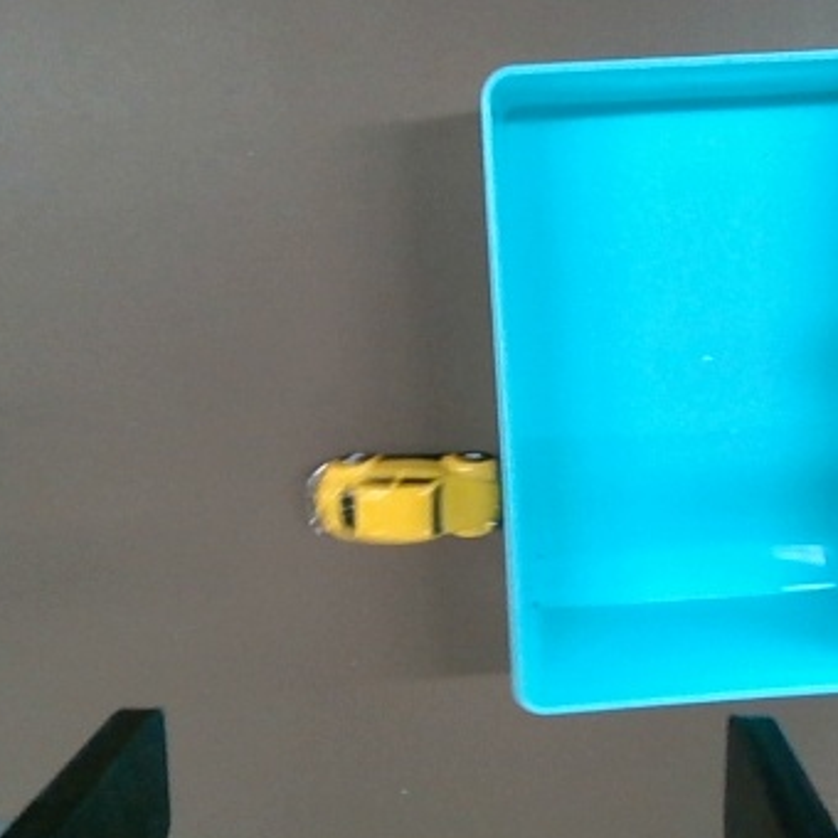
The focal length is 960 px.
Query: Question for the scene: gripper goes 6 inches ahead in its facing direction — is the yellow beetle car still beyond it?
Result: Yes
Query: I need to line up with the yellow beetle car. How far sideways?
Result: 2.7 inches left, approximately.
